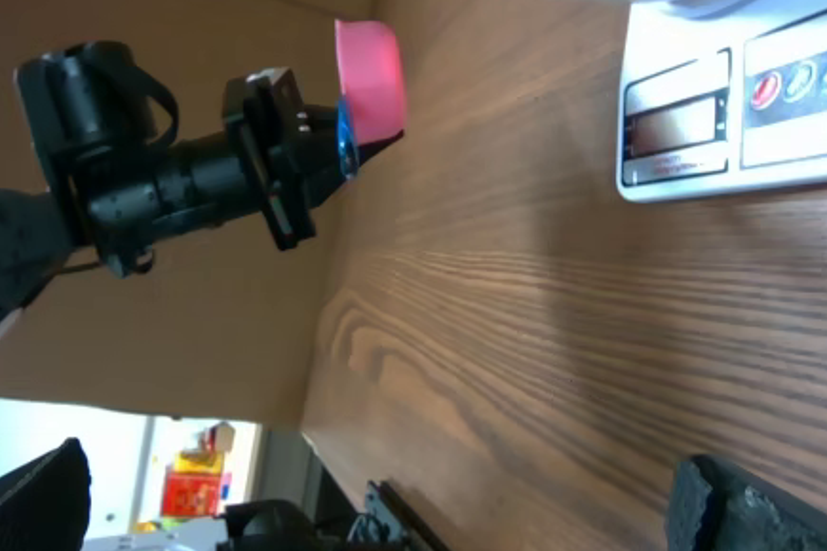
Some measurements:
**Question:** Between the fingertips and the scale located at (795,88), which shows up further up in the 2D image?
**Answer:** the scale located at (795,88)

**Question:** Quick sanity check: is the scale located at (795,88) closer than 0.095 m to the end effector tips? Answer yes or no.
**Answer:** no

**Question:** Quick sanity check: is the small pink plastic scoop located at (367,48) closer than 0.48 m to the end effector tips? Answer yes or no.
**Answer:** yes

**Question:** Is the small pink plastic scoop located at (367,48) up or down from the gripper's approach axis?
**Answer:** up

